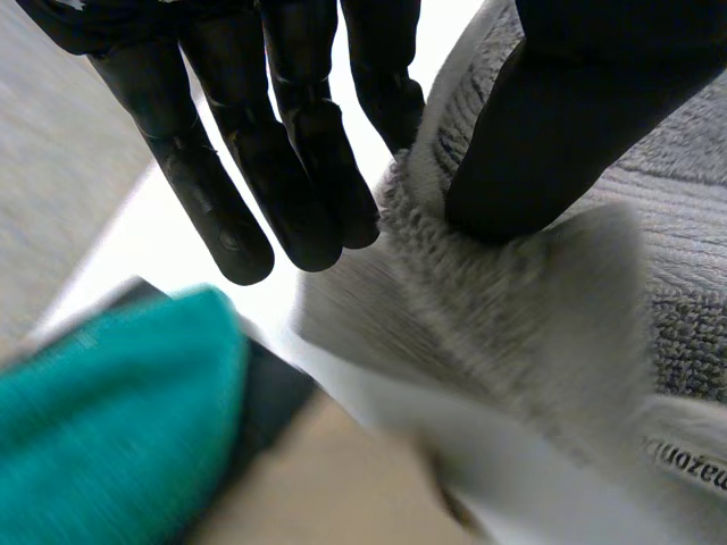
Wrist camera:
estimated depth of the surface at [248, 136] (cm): 13
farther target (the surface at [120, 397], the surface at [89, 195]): surface at [89, 195]
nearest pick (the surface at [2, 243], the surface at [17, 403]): surface at [17, 403]
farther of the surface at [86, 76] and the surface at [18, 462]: surface at [86, 76]
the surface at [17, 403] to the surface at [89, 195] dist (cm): 46
